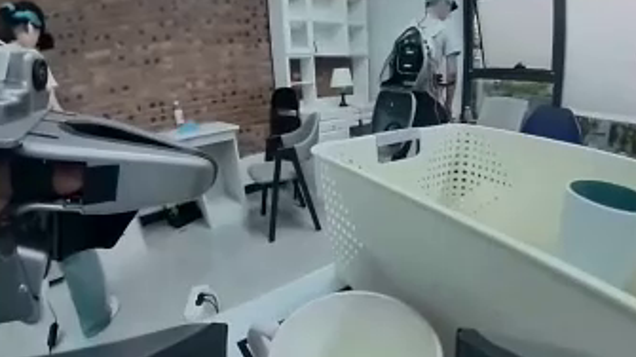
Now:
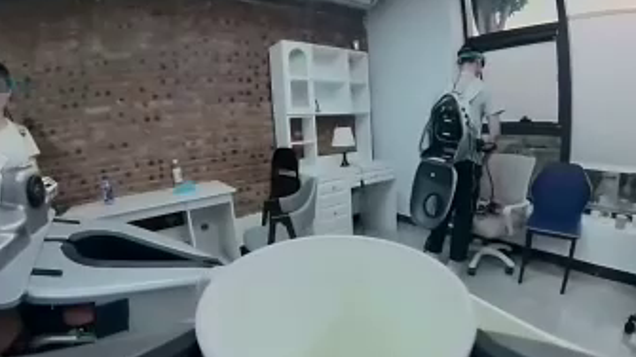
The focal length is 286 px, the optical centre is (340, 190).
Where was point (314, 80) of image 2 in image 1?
[312, 21]
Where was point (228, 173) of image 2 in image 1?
[229, 114]
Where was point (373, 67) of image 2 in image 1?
[371, 9]
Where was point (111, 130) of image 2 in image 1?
[111, 73]
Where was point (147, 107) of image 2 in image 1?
[146, 50]
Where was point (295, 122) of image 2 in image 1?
[294, 63]
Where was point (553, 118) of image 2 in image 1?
[547, 66]
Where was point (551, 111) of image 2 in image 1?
[545, 58]
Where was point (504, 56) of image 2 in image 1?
[500, 2]
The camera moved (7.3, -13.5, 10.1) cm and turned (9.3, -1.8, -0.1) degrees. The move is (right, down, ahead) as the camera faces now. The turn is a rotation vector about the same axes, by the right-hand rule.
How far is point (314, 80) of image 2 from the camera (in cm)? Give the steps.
Match in image 1: (312, 21)
Lens distortion: too large to triangulate
Estimated depth ~ 255.2 cm
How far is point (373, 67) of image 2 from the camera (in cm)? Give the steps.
Match in image 1: (371, 9)
Lens distortion: too large to triangulate
Estimated depth ~ 317.2 cm
